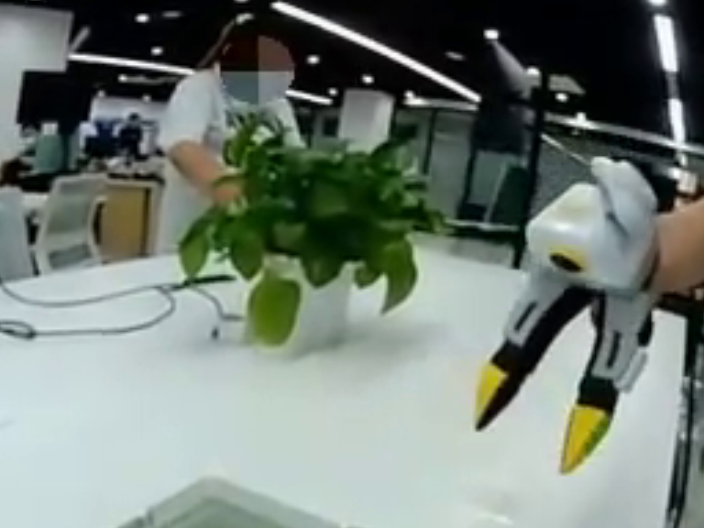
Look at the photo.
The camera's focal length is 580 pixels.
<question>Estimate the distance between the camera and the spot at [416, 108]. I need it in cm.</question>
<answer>The depth is 543.4 centimeters.</answer>
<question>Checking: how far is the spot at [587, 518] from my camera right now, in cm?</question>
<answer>About 42.4 centimeters from the camera.</answer>
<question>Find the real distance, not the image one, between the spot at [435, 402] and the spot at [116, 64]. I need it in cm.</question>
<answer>It comes to 643.2 centimeters.</answer>
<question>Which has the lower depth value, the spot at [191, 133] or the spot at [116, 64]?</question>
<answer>It's the spot at [191, 133].</answer>
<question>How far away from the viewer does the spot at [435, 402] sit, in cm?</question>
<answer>Close to 65.1 centimeters.</answer>
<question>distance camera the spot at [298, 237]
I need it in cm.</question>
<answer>Depth: 72.1 centimeters.</answer>
